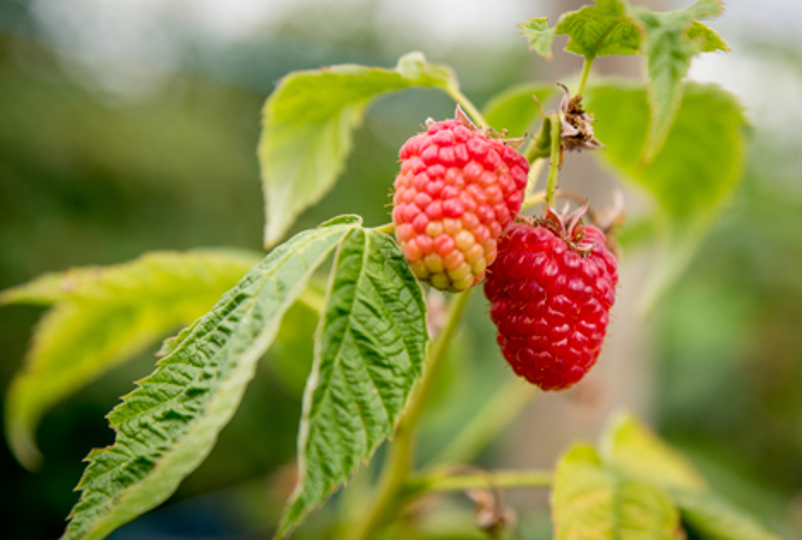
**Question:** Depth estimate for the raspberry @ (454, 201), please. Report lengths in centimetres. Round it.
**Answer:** It's about 12 cm away.

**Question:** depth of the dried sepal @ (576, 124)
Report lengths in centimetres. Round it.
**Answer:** Maybe 12 cm.

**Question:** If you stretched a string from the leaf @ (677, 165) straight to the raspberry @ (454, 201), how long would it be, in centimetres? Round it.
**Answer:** About 7 cm.

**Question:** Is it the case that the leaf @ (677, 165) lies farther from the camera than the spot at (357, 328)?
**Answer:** yes

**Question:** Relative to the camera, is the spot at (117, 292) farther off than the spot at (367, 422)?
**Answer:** yes

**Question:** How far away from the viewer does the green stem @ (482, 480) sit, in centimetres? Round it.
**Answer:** Close to 16 cm.

